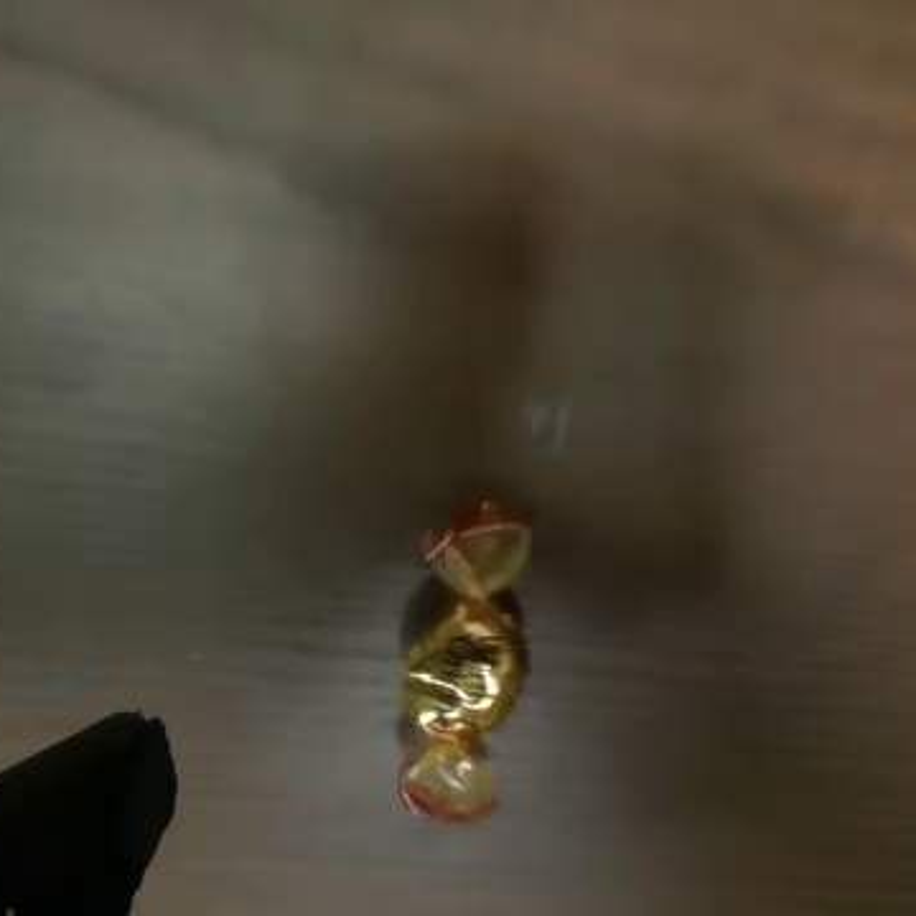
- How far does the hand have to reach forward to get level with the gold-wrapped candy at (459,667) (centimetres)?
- 4 centimetres from the fingertips.
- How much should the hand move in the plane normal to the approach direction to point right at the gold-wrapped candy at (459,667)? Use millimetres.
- It's 20 millimetres to the left and 27 millimetres down in the gripper's frame.
